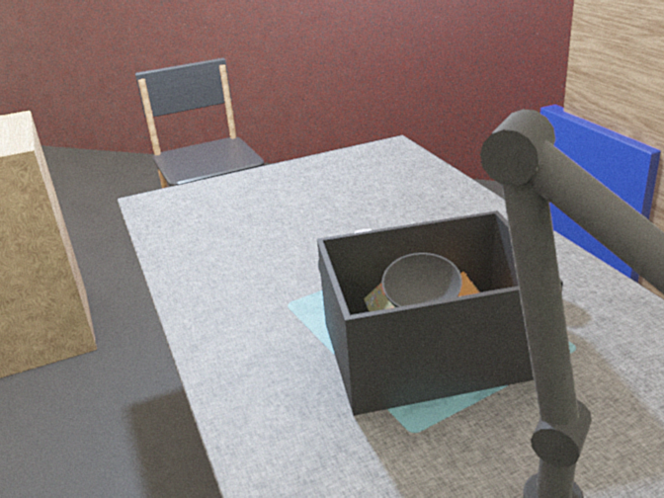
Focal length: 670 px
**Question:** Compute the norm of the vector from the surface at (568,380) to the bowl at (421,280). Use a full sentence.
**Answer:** Measured in 3D, the distance from the surface at (568,380) to the bowl at (421,280) is 1.7 ft.

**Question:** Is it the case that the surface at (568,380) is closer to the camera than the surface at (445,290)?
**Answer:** Yes.

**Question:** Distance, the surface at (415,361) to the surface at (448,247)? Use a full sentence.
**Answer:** Measured in 3D, the distance from the surface at (415,361) to the surface at (448,247) is 1.1 ft.

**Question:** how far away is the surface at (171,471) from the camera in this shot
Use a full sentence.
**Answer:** The distance from the camera to the surface at (171,471) is 7.0 ft.

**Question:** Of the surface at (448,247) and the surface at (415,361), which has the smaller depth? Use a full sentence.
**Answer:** Between the surface at (448,247) and the surface at (415,361), the one more in the foreground is the surface at (415,361).

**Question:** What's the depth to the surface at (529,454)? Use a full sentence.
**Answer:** Looking through the camera, the surface at (529,454) is about 3.7 ft away.

